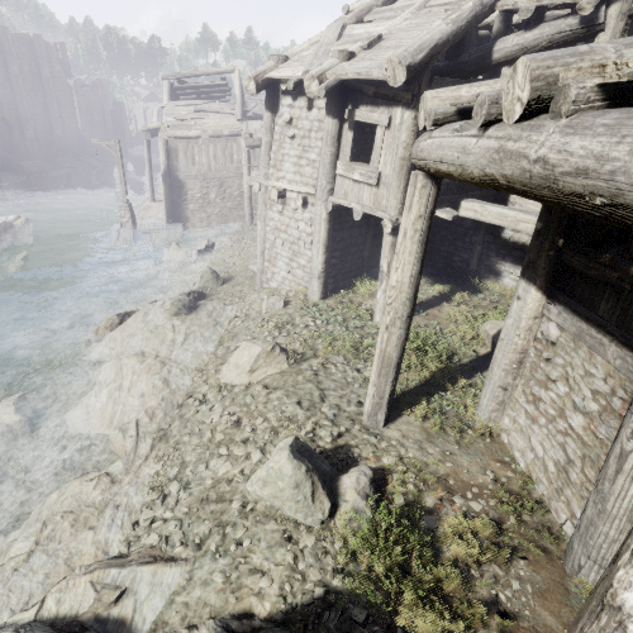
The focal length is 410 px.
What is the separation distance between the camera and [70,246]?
913 inches

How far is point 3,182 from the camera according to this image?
36.1 meters

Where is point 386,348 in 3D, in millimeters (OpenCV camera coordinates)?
(1104, 493, 6455)

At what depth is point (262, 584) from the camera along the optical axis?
4.69 m

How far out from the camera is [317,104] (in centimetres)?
1017

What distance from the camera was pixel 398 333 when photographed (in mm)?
6282

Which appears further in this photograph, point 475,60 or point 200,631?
point 475,60

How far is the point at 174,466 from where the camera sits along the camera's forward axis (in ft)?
23.2

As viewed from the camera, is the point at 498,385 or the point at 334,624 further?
the point at 498,385

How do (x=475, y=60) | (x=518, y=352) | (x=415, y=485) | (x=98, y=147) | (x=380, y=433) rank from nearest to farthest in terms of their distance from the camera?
(x=415, y=485), (x=518, y=352), (x=380, y=433), (x=475, y=60), (x=98, y=147)

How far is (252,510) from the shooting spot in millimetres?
5664

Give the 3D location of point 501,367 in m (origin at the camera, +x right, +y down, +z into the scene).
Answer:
(2.98, 0.81, 6.62)

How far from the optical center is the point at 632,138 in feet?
6.31

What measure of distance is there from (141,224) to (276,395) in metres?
21.6

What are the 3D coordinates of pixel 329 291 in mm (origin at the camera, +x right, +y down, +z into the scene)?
(389, -767, 12099)

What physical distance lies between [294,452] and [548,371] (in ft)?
12.1

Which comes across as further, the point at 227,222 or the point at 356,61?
the point at 227,222

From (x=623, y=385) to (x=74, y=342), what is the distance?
1380 cm

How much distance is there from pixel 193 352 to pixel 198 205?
18379 millimetres

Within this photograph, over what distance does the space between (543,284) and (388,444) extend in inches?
134

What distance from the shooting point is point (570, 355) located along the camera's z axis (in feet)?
18.0

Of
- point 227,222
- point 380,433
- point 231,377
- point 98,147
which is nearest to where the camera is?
point 380,433

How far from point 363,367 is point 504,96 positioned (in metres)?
6.33
